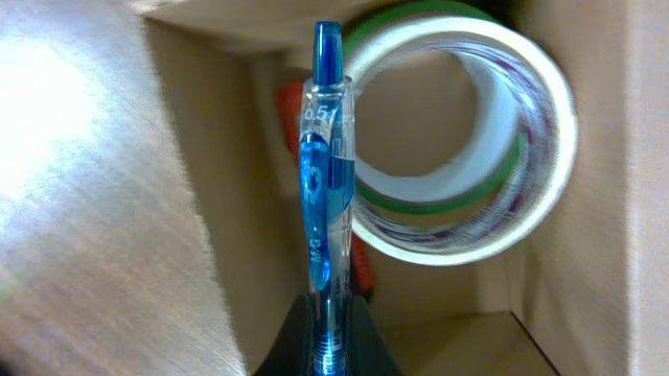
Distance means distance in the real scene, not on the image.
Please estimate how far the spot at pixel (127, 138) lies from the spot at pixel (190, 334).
around 14.3 centimeters

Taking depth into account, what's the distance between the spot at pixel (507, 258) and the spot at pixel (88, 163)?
around 27.2 centimeters

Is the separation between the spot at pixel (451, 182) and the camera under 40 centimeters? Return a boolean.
true

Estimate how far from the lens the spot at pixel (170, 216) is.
around 22.1 centimeters

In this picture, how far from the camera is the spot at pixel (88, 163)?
around 21.7 centimeters

